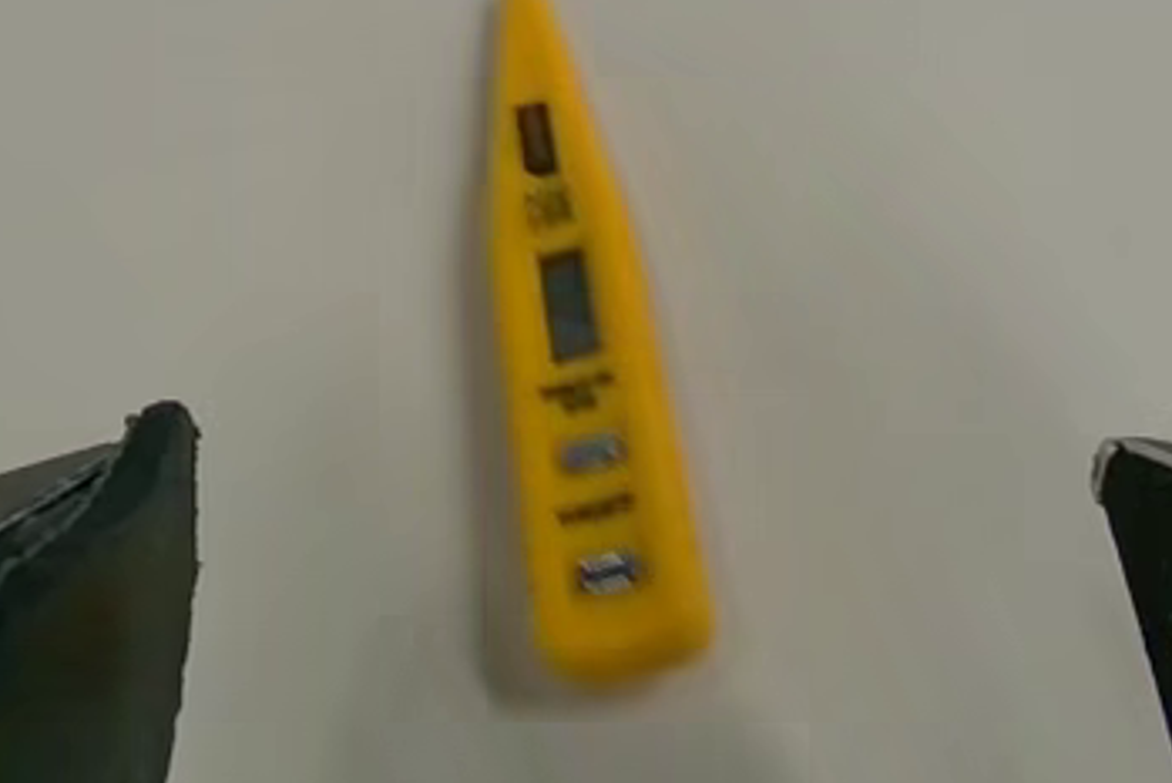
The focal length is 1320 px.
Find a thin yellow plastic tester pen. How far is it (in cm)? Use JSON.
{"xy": [619, 596], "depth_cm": 14.1}
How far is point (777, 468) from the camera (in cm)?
14.9
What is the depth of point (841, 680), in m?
0.136
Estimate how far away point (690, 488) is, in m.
0.148
